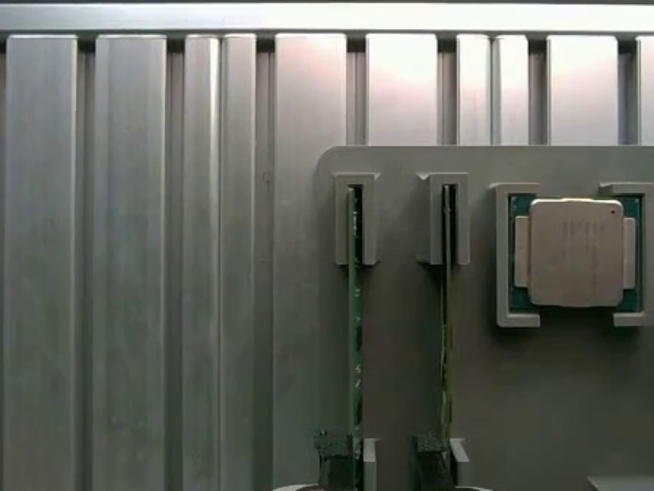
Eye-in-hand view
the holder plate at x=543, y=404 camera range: 239 mm
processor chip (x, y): x=575, y=253
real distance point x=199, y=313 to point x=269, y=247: 42 mm
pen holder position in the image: Can't see any pen holder
